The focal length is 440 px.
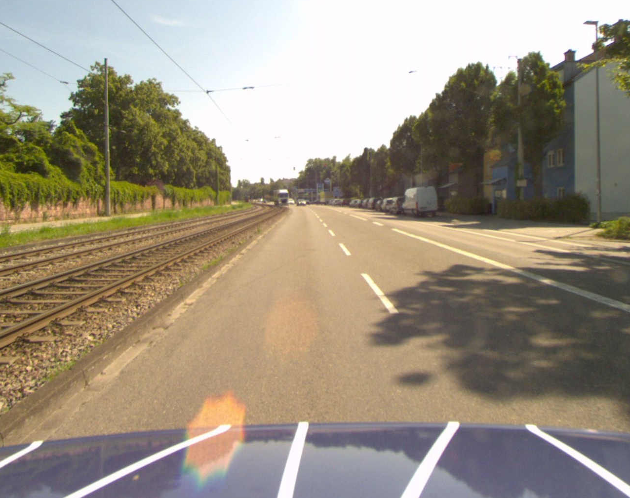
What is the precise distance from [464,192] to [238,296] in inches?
1613

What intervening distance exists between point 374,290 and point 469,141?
115ft

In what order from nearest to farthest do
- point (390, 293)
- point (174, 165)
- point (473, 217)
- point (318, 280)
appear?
point (390, 293) → point (318, 280) → point (473, 217) → point (174, 165)

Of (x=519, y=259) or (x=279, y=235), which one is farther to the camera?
(x=279, y=235)

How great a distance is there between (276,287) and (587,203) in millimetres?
27709

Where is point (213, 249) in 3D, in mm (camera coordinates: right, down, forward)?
(-3439, -6, 14939)

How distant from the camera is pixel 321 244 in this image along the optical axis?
15.8 metres

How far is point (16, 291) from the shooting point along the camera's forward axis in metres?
8.33

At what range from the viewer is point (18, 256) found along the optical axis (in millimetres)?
12876

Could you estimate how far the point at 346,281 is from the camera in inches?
355

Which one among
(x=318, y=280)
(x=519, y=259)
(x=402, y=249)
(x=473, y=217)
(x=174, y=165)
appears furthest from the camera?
(x=174, y=165)

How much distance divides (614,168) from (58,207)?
116 ft

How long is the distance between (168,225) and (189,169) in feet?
144

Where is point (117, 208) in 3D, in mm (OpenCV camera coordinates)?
(-15797, -3284, 34795)

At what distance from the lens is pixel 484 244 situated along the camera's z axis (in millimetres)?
15461

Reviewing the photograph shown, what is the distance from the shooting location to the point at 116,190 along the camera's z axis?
111 feet

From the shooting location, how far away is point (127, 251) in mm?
14658

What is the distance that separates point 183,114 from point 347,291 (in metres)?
59.8

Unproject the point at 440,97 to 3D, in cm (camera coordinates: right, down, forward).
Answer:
(1132, -1377, 3944)

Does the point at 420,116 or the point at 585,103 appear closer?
the point at 585,103

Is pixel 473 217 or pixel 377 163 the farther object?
pixel 377 163

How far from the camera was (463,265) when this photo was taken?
34.6ft

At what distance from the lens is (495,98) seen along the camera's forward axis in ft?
98.9
